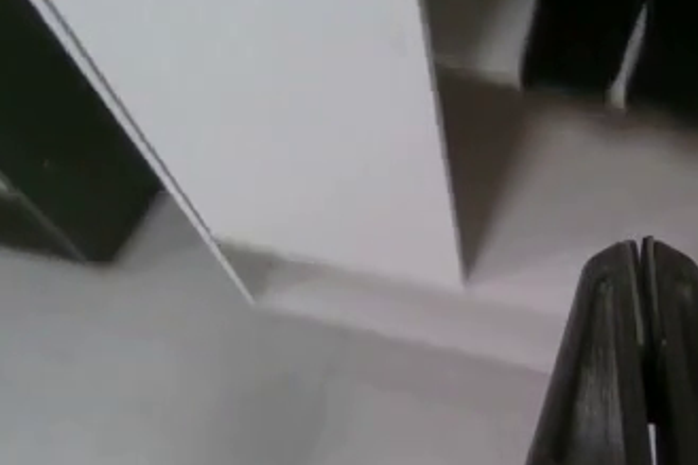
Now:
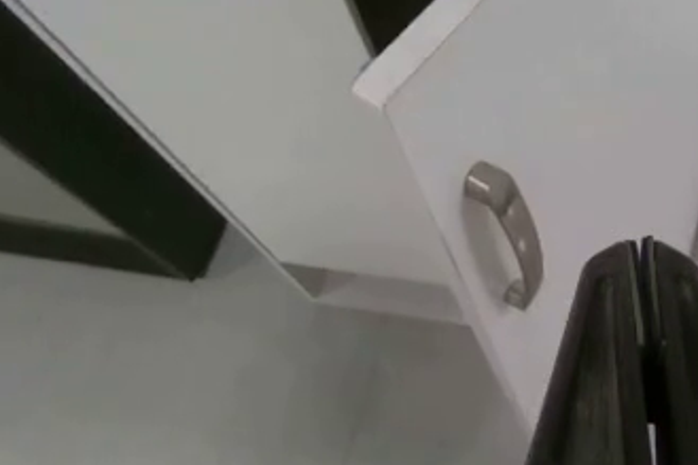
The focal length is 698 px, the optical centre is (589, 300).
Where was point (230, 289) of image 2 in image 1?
[150, 281]
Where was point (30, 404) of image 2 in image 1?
out of view
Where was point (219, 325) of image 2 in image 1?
[127, 321]
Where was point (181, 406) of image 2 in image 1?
[58, 416]
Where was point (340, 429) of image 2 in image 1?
[265, 457]
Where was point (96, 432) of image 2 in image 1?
out of view
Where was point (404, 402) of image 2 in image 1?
[350, 428]
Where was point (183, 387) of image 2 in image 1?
[66, 392]
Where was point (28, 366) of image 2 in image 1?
out of view
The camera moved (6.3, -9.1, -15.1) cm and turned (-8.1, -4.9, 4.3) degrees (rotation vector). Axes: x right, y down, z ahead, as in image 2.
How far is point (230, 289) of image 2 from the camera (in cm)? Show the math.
Same point in image 1: (150, 281)
Lens distortion: small
Without the rotation = (150, 281) rotated by (8.1, 4.9, -4.3) degrees = (221, 214)
Shift in y = 214 - 289 = -75 px
Pixels from centre = 214 - 300 = -86 px
Depth = (focal length * move down - pixels from centre * move ahead) / shift = (698 * (-9.1) - (-86) * (-15.1)) / (-75) = (-6351.8 - 1298.6) / (-75) = -7650.4 / (-75) = 102.0 cm
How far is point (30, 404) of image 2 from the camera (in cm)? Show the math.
Same point in image 1: out of view, so can't triangulate
Estimated depth ~ 97.9 cm
